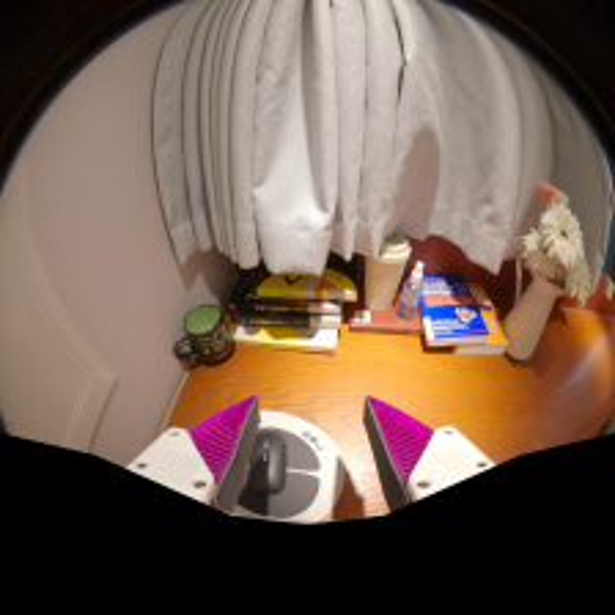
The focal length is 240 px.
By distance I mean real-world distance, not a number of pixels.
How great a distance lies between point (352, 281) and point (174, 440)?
0.451 metres

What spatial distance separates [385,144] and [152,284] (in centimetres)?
41.2

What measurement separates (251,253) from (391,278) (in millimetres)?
268

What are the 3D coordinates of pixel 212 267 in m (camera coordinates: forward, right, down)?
(0.530, -0.224, -0.092)

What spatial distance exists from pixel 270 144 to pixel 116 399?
425mm

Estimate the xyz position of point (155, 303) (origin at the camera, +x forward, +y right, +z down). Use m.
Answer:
(0.349, -0.260, -0.006)

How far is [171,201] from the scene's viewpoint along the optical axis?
329 mm

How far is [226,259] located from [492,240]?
0.607m

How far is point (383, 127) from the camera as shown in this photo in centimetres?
23.6

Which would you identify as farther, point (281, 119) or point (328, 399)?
point (328, 399)

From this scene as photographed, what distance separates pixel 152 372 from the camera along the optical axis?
1.123ft

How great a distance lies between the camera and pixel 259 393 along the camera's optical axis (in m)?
0.412

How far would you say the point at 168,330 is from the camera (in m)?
0.389

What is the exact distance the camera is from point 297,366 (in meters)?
0.454

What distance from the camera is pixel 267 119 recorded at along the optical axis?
23.9 cm

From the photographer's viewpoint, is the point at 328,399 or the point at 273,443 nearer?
the point at 273,443

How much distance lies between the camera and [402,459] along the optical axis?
0.081m

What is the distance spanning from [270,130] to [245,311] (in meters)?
0.356

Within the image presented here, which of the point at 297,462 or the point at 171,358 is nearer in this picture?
the point at 297,462

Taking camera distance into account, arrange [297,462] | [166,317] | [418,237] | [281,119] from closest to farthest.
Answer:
[281,119] < [297,462] < [166,317] < [418,237]

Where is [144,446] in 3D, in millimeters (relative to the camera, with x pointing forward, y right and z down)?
(288, -288, 245)

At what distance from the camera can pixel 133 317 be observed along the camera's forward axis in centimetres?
29.7

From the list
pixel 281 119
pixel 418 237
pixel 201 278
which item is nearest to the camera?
pixel 281 119
